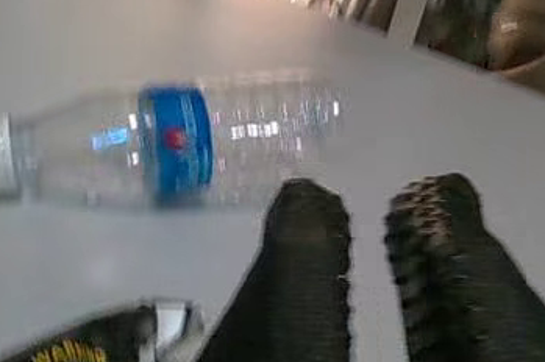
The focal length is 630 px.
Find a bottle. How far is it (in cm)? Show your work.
Location: (210, 142)
Edge pixels: (152, 86), (163, 205)
Size in the image = √((163 − 152)² + (205 − 86)²) = 120 px
True size ≈ 5.3 cm
Distance from the camera = focal length × true size ÷ size in the image = 630 × 5.3 ÷ 120 = 27.8 cm
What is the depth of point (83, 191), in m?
0.27
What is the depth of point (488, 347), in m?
0.06
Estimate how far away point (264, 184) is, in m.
0.30
